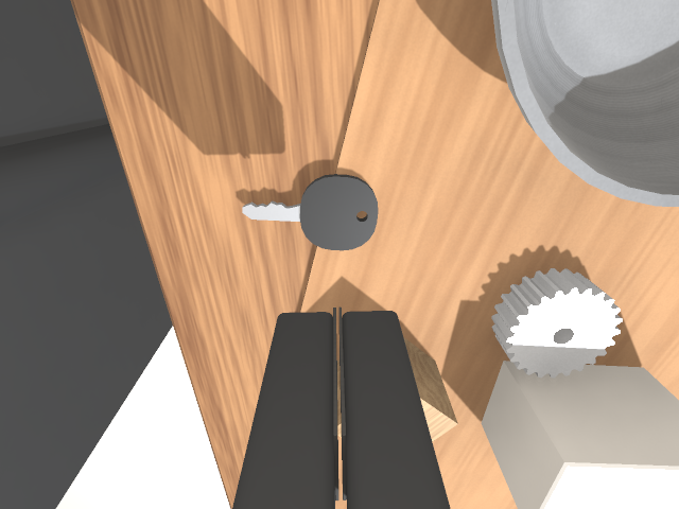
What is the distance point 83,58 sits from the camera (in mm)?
629

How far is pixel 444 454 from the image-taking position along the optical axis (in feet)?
0.624

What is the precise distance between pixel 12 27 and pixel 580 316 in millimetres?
720

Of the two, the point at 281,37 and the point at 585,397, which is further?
the point at 585,397

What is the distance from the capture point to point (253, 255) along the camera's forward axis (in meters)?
0.140

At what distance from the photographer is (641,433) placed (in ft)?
0.432

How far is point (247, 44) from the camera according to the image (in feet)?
0.359

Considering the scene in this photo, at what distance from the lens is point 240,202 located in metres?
0.131

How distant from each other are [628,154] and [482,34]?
0.053 meters

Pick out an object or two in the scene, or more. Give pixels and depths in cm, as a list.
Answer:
- box (586, 438): 12.8 cm
- key (328, 212): 12.7 cm
- gear (551, 312): 13.3 cm

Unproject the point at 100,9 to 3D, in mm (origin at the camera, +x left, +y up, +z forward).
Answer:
(69, 71, 105)

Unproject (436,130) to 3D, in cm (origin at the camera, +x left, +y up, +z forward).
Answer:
(-3.2, 4.0, 11.9)

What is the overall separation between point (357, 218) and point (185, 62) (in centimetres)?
7.3

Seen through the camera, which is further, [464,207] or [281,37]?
[464,207]

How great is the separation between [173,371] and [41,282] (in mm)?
750

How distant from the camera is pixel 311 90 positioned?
11.5 cm

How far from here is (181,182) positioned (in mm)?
128

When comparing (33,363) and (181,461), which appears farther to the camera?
(181,461)
